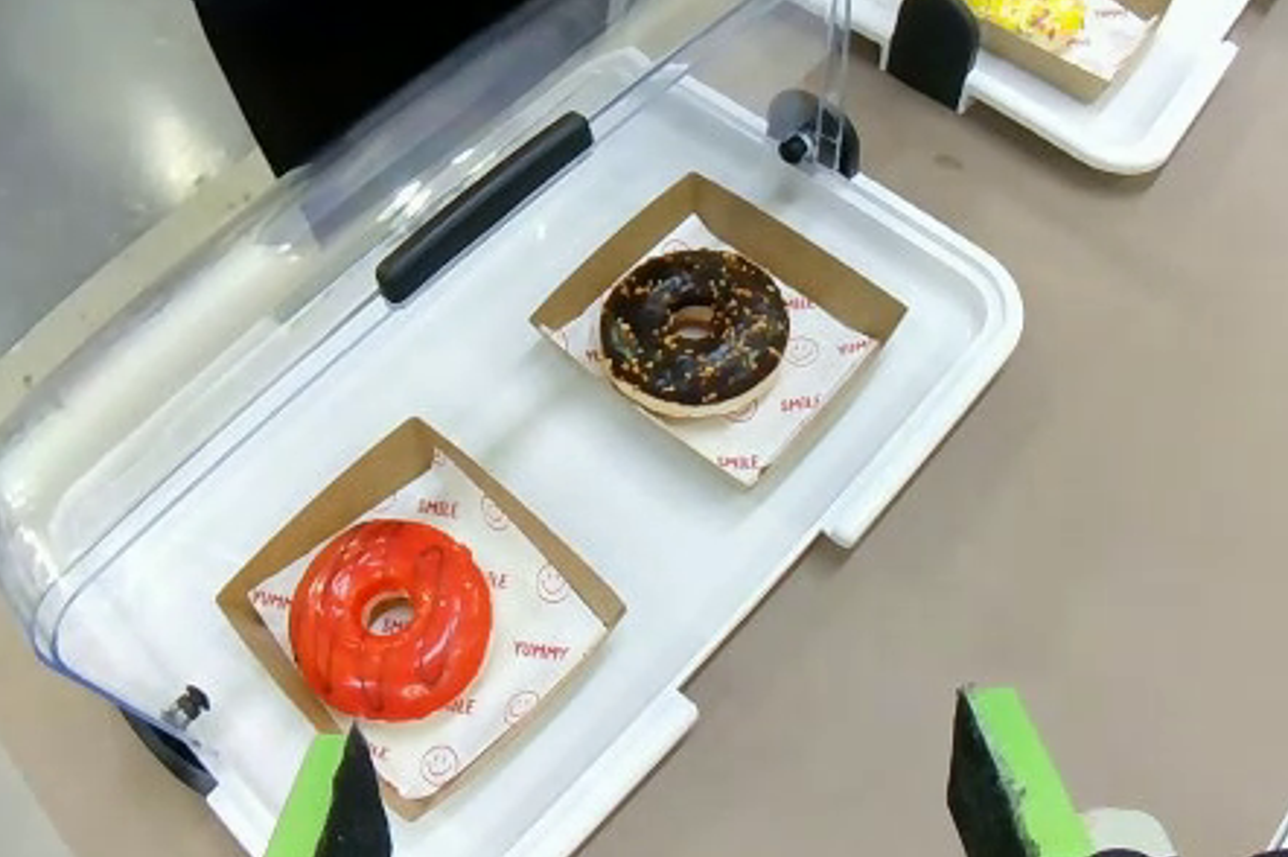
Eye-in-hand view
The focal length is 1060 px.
### Planning a pinch grasp: is the chocolate donut located at x=694, y=322 narrower than the 0.04 metres finger gap?
No.

### how far away is the red donut located at x=386, y=674 from the chocolate donut located at x=694, y=322
I need it in m.
0.222 metres.

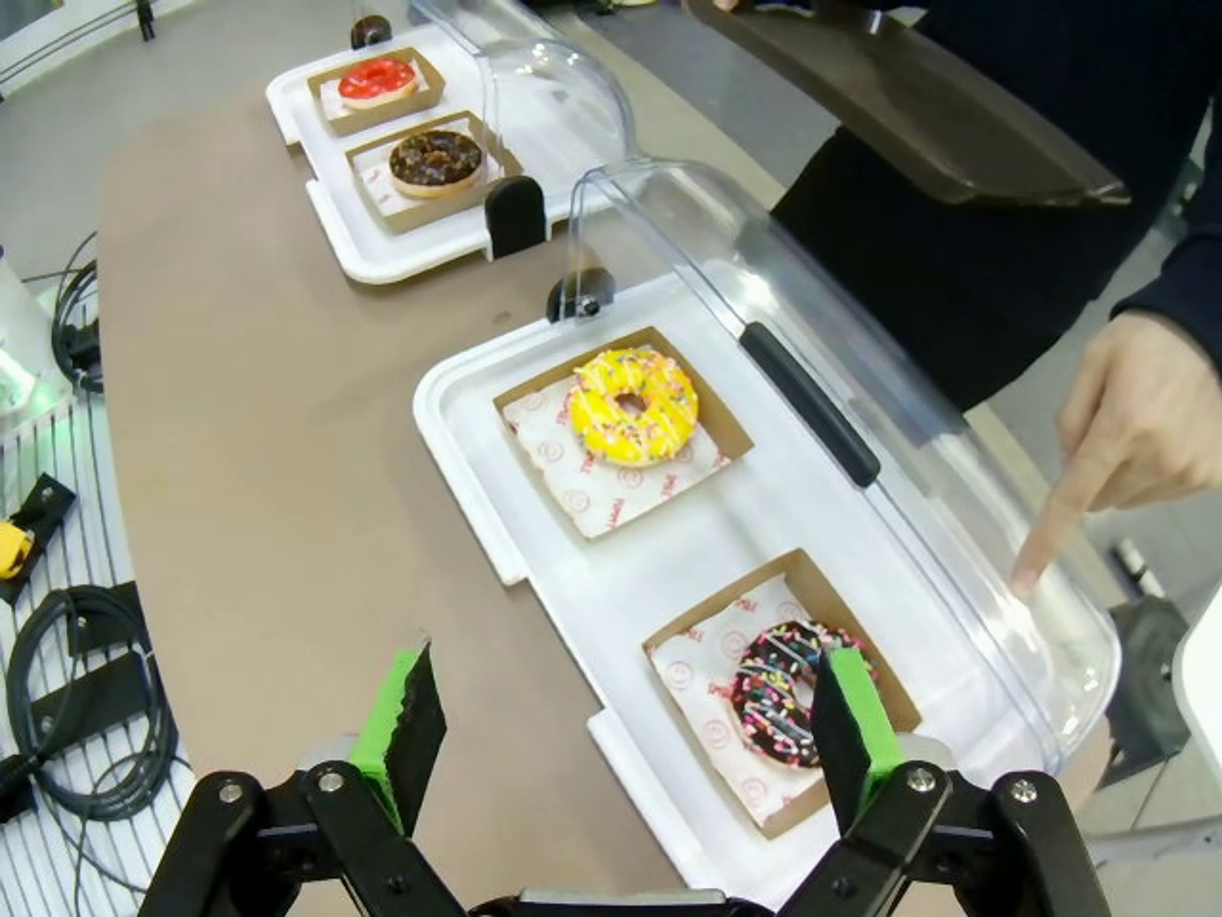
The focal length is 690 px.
### Planning a pinch grasp: is the yellow donut located at x=631, y=438 narrower than the 0.2 metres finger gap?
Yes.

### how far away is the yellow donut located at x=631, y=438 from the sprinkled donut located at x=783, y=658
I need it in m.
0.184 metres.

